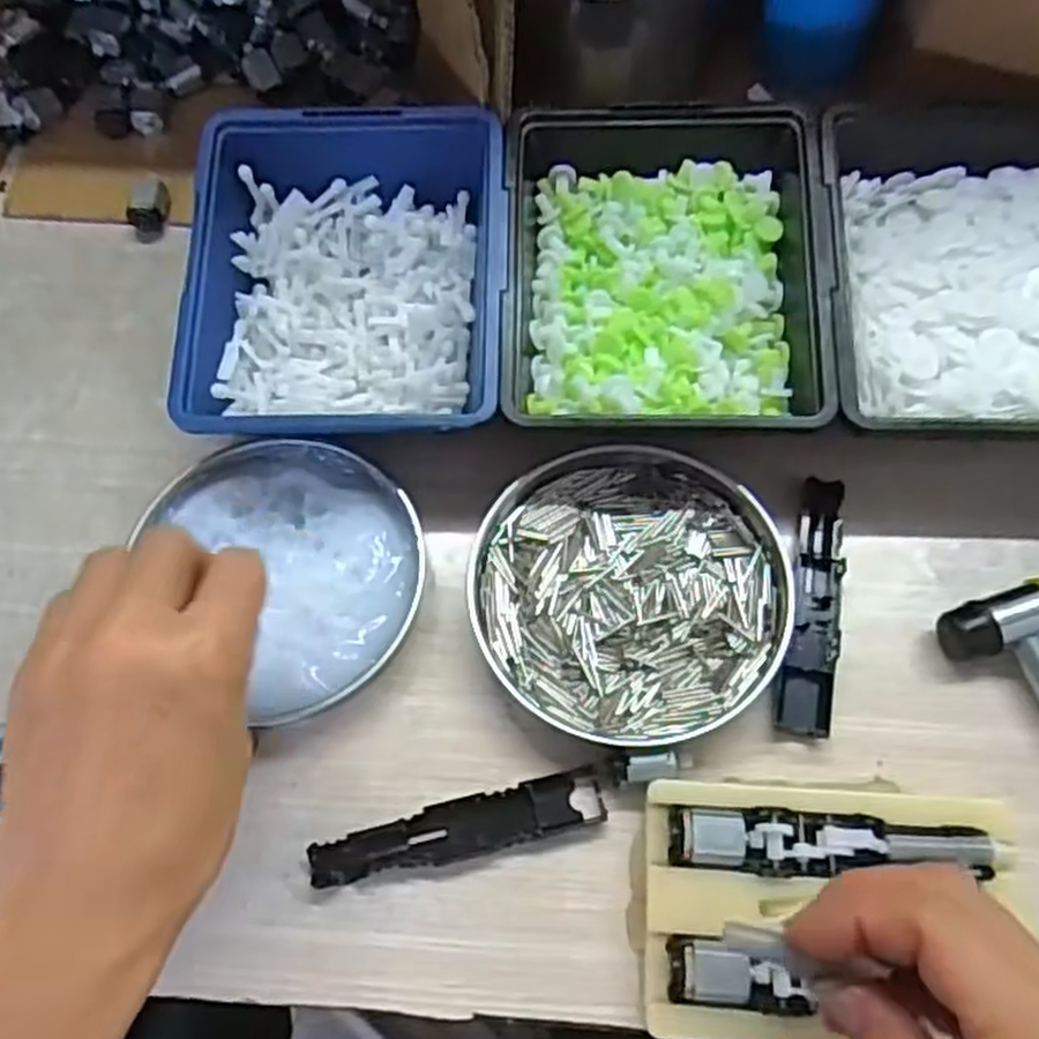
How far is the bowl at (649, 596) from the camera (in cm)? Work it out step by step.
Edges: (466, 596), (793, 596)
Physical span: about 14.4 cm
Span in pixels = 793 - 466 = 327 px
Focal length: about 900 px
Depth = focal length * physical span / span in pixels = 900 * 14.4 / 327 = 39.6 cm
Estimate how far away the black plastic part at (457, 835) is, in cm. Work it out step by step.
Edges: (309, 868), (601, 793)
Physical span: about 12.3 cm
Span in pixels = sqrt((601 - 309)^2 + (868 - 793)^2) = 301 px
Depth = focal length * physical span / span in pixels = 900 * 12.3 / 301 = 36.8 cm
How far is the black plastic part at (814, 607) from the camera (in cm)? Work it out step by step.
Edges: (830, 481), (798, 736)
Physical span: about 11.4 cm
Span in pixels = sqrt((830 - 798)^2 + (736 - 481)^2) = 257 px
Depth = focal length * physical span / span in pixels = 900 * 11.4 / 257 = 39.9 cm
